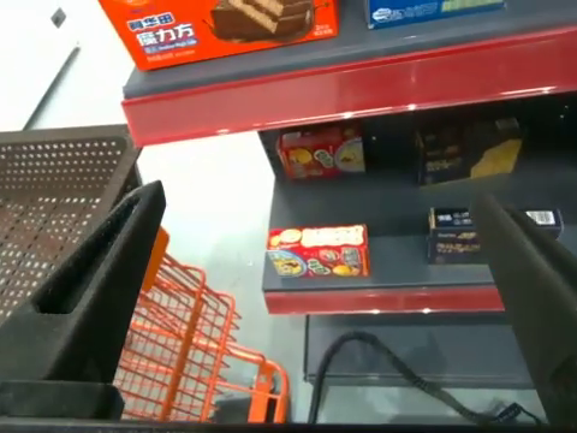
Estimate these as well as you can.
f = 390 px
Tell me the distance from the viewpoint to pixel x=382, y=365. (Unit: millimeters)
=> Pixel x=382, y=365 sits about 958 millimeters away.
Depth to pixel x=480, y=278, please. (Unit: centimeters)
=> Estimated at 60.0 centimeters.
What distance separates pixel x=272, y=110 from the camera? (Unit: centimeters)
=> About 32.1 centimeters.
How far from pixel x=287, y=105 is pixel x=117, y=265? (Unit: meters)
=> That's roughly 0.249 meters.
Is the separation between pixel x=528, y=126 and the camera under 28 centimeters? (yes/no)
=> No
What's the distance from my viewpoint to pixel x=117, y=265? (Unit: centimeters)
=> The camera is 9.2 centimeters from pixel x=117, y=265.
